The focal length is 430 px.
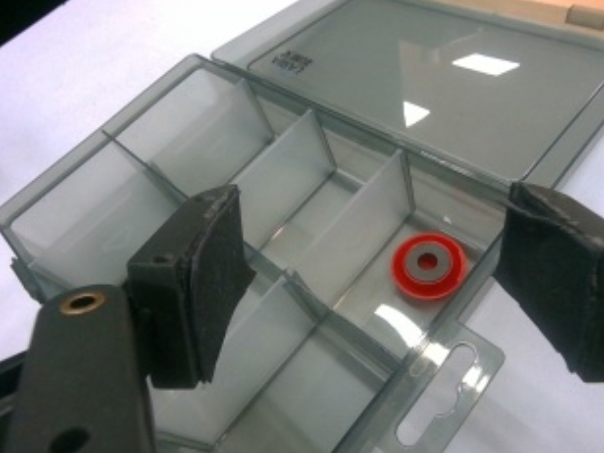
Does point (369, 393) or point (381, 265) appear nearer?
point (369, 393)

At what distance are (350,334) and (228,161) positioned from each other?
0.395ft

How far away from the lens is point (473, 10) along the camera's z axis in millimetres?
252

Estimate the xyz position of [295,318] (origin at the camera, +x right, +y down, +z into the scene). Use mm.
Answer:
(-2, 34, 160)

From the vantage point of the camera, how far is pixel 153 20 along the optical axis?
371mm

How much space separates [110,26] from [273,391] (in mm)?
362

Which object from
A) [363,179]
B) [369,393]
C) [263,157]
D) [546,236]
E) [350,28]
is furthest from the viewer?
[350,28]

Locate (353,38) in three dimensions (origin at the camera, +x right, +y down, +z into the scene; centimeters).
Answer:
(3.4, -12.3, 27.4)

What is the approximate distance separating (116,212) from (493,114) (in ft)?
0.61

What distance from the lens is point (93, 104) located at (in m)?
0.33

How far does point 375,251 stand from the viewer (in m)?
0.18

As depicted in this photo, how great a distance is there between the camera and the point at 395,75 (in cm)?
24.3

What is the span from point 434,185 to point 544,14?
14.7 centimetres

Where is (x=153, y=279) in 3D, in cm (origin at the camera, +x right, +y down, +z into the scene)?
(-2.4, 0.9, 7.2)

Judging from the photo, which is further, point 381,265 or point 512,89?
point 512,89

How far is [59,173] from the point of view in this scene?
0.22 meters

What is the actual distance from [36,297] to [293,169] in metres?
0.12

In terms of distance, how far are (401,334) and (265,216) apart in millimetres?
79

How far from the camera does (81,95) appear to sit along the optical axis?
1.111ft

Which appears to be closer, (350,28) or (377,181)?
(377,181)

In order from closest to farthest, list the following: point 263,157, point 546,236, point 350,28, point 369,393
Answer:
point 546,236 < point 369,393 < point 263,157 < point 350,28

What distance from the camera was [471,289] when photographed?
126mm

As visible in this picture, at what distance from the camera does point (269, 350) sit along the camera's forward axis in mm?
159
